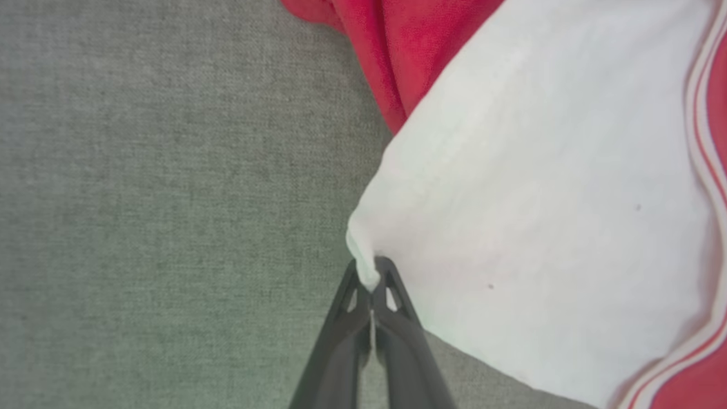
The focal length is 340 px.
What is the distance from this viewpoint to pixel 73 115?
0.105 m

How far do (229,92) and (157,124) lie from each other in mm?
25

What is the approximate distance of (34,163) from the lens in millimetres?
104

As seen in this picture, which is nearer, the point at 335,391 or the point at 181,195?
the point at 335,391

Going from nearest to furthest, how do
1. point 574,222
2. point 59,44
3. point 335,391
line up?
point 335,391
point 59,44
point 574,222

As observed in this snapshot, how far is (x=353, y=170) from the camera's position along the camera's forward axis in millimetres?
118

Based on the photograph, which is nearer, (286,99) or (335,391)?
(335,391)

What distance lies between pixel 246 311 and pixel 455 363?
84 millimetres

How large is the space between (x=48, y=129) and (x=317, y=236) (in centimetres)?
9.0

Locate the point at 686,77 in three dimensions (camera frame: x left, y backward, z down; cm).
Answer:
(-14.0, -13.5, -5.5)

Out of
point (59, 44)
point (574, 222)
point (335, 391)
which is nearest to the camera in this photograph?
point (335, 391)

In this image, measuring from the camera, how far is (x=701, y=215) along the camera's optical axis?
0.142 m

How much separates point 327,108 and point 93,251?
3.50 inches

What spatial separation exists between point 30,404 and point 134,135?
0.333 ft

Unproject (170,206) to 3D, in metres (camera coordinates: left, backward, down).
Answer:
(0.062, -0.110, 0.001)

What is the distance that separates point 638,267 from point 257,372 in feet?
0.530

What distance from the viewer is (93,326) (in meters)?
0.112

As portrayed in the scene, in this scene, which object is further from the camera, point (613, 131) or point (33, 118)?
point (613, 131)

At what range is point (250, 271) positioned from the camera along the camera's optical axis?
0.381 ft

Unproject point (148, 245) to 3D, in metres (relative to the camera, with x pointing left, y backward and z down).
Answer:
(0.070, -0.111, 0.013)

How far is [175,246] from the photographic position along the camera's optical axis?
0.112 meters

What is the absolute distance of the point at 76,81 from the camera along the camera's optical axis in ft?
0.342

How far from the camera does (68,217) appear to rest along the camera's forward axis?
0.351ft
